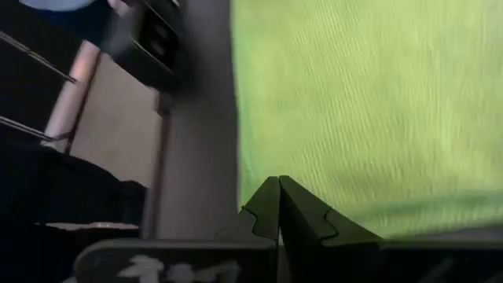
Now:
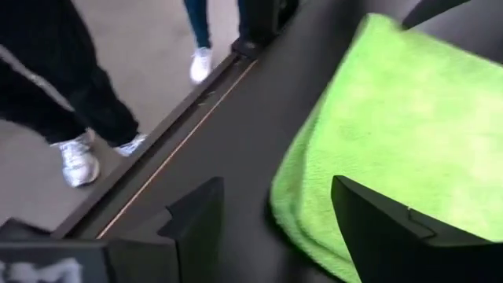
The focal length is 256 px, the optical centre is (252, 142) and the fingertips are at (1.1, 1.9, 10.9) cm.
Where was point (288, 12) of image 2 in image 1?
[172, 51]
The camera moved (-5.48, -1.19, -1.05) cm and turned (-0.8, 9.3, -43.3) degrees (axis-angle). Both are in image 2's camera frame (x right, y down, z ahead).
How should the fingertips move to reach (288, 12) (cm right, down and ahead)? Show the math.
Match in image 1: (172, 51)
Lens distortion: small
Corrected for the turn = (172, 51) rotated by (0.8, -9.3, 43.3) degrees = (219, -3)
Shift in x = 219 − 288 = -69 px
Pixels from centre = 219 − 252 = -33 px
Depth = (focal length × move right − pixels from centre × move ahead) / shift = (256 × (-5.48) − (-33) × (-1.05)) / (-69) = (-1402.88 − 34.65) / (-69) = -1437.53 / (-69) = 20.8 cm
Right of the camera = (x − centre x) × depth / focal length = (288 − 252) × 20.8 / 256 = 2.9 cm
Down from the camera = (y − centre y) × depth / focal length = (12 − 142) × 20.8 / 256 = -10.6 cm
From the fingertips = (right, down, depth) − fingertips = (2.9, -10.6, 20.8) − (1.1, 1.9, 10.9) = (1.8, -12.5, 9.9) cm
Between the fingers? no
